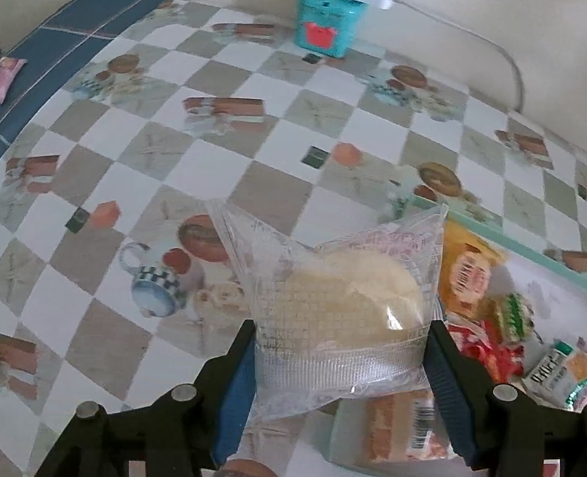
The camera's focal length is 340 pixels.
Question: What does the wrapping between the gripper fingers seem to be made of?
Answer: Clear, crinkly plastic

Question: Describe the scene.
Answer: Two dark gripper fingers are at a pale, rounded item in clear plastic wrapping, above a checked, printed tablecloth. To the right is a light-coloured open container holding several colourful packaged items. Part of a teal object with a red spot shows at the top edge.

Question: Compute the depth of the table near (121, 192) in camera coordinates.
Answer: roughly 29.5 cm

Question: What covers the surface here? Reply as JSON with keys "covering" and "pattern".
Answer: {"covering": "tablecloth", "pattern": "grey and white checks with printed cups and other small motifs"}

